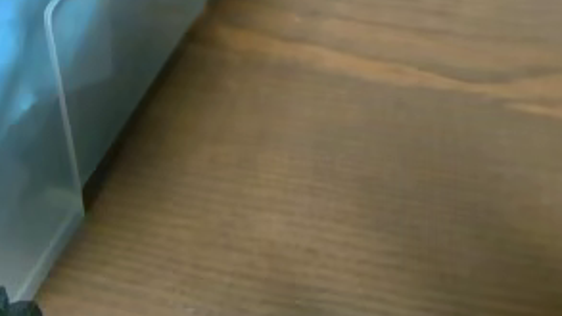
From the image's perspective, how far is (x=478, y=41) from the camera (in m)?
0.337

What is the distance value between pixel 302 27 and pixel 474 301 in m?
0.176

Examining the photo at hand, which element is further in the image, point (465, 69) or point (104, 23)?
point (465, 69)

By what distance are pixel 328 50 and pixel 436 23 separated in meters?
0.068

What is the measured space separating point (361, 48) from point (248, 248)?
13.4cm

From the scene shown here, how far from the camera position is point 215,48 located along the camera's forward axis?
331mm

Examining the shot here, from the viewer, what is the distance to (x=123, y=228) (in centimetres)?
26.2

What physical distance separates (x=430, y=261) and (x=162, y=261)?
4.21 inches

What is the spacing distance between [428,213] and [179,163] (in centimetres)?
11.2

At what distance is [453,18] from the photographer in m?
0.350

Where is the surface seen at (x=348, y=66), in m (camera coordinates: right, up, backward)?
(0.036, 0.048, -0.322)

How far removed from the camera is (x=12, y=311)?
0.092 m

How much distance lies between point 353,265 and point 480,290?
0.051m

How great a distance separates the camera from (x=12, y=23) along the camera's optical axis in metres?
0.175

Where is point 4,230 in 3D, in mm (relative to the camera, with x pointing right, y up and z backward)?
(-88, -23, -212)

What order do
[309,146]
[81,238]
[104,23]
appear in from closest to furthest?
[104,23], [81,238], [309,146]

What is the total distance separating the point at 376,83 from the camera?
1.032 ft

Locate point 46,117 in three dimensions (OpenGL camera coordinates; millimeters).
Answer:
(-76, 13, -213)

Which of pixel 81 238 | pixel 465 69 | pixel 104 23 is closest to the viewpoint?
pixel 104 23

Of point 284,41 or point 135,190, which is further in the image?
point 284,41

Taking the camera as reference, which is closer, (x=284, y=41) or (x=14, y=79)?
(x=14, y=79)

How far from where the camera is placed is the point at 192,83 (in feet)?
1.030

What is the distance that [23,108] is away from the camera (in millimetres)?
197
